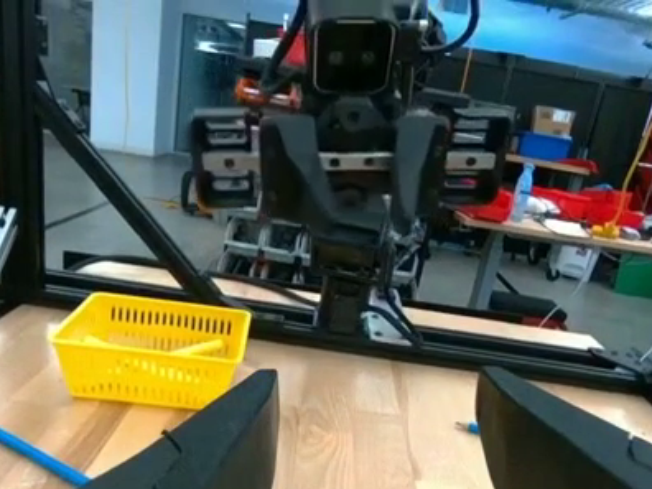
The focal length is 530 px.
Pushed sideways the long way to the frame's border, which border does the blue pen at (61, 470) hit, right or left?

right

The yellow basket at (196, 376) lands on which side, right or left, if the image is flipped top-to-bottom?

left

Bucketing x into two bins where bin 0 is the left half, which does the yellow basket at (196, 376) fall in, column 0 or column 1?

column 0

